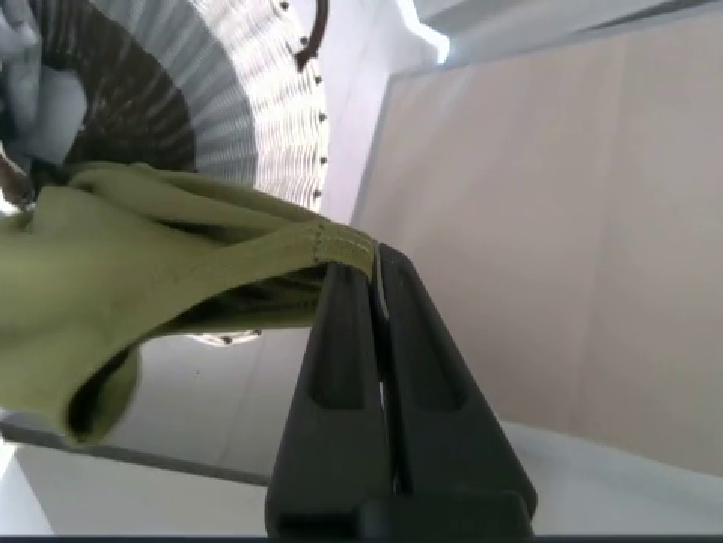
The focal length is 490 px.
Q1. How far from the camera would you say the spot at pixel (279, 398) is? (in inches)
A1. 41.4 inches.

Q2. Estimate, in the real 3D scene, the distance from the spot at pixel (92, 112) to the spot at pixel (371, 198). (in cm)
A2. 63.0 centimeters.

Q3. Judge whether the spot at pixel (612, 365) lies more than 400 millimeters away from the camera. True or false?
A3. True.

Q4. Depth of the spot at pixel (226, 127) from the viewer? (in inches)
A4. 25.7 inches.

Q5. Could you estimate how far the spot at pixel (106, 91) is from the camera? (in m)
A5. 0.731 meters.

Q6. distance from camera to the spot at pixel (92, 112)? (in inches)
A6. 29.1 inches.

